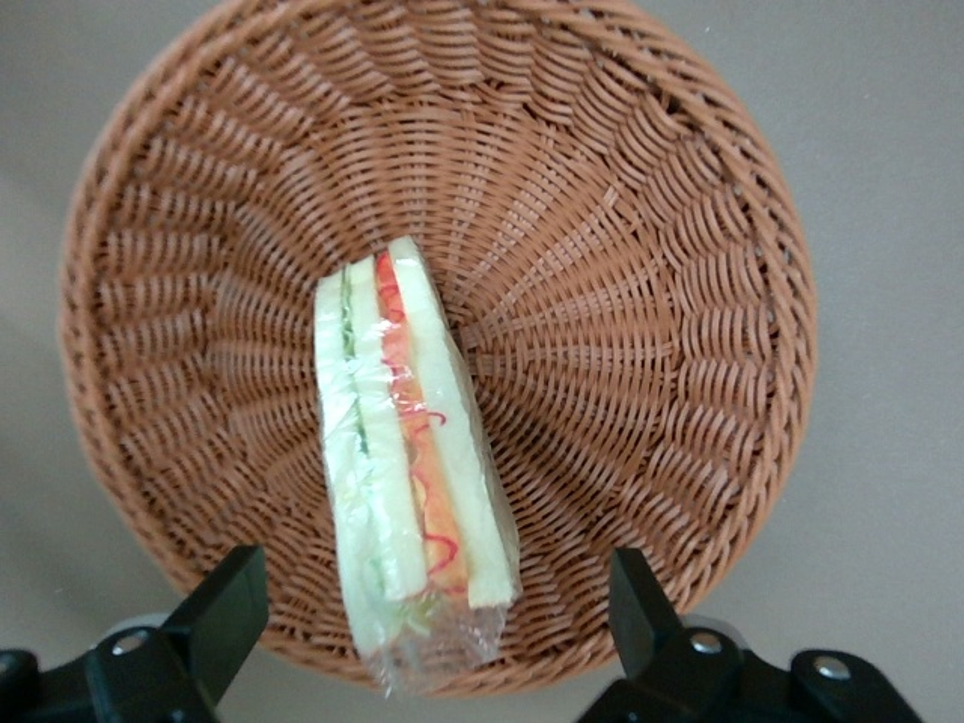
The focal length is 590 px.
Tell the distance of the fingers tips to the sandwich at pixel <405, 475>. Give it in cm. The Euclidean distance from the gripper fingertips to the sandwich at pixel <405, 475> is 3.1 centimetres.
